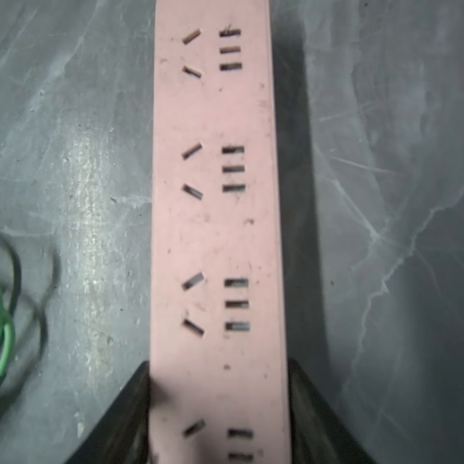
the long pink power strip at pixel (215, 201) along-axis offset from the fingertips: 18 millimetres
up-down alignment to the long pink power strip, tool frame: up 56 millimetres
